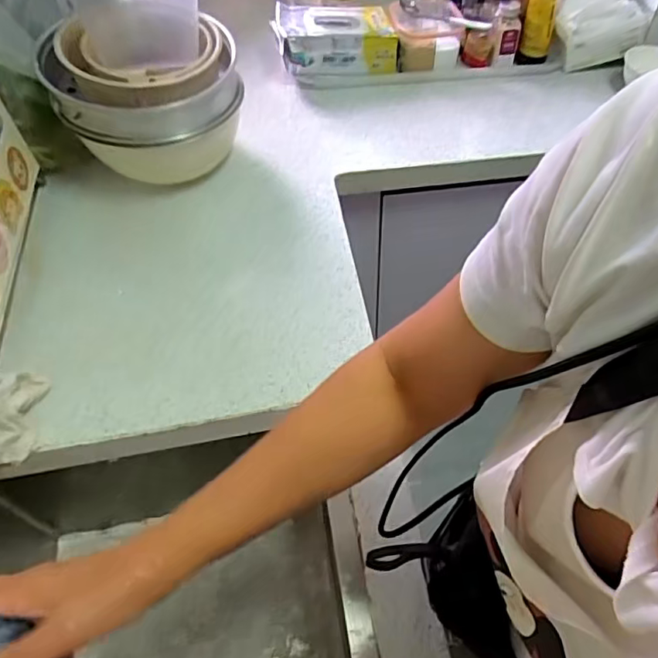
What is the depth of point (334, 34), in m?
1.018
